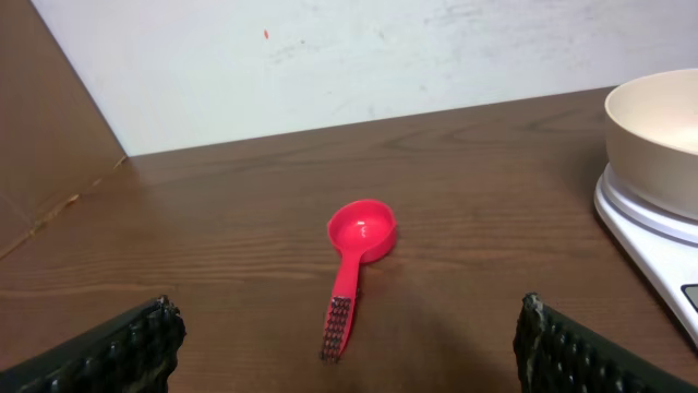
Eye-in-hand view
By how much should the gripper move forward to bring its tips level with the white scale near x=656, y=234?
A) 15.8 centimeters
B) 7.7 centimeters
-> A) 15.8 centimeters
Checking alignment with the red scoop near x=362, y=224: does the arm go left or right?
A) right
B) left
-> A) right
Could you tell me how far to the left or right the white scale near x=656, y=234 is from the fingers?
A) 23.3 centimeters right
B) 23.3 centimeters left
-> A) 23.3 centimeters right
The red scoop near x=362, y=224 is how far from the camera?
A) 36.0 centimeters
B) 22.5 centimeters
C) 14.0 centimeters
-> A) 36.0 centimeters
